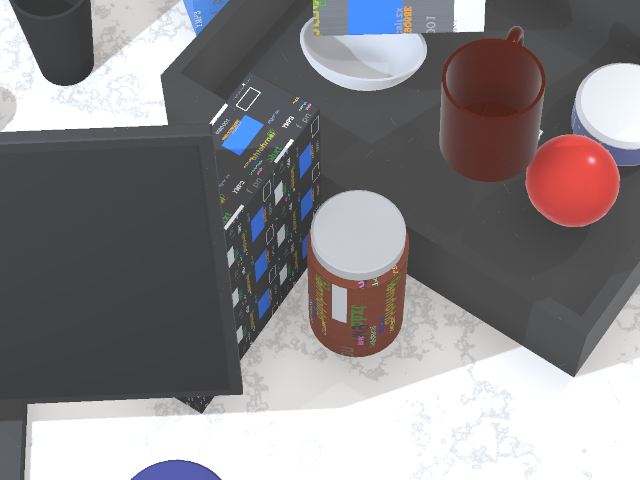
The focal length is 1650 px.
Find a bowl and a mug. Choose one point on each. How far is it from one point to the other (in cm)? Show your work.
Bowl: pixel (364, 57), depth ≈ 138.0 cm
Mug: pixel (491, 92), depth ≈ 132.8 cm
Gap in the image plane ≈ 10.6 cm
Depth gap = 138.0 - 132.8 = 5.2 cm
Total distance = √(gap in the image plane² + depth gap²) = √(10.6² + 5.2²) = 11.8 cm
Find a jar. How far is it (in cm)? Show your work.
Position in the image: (357, 273)
Opposite edges: (308, 273), (406, 273)
Apparent span = 406 - 308 = 98 px
Physical span ≈ 7.1 cm
Distance from the camera = focal length × physical span / apparent span = 1650 × 7.1 / 98 = 119.5 cm
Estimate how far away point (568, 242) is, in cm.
133.7
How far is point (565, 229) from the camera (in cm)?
134.3
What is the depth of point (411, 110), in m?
1.400
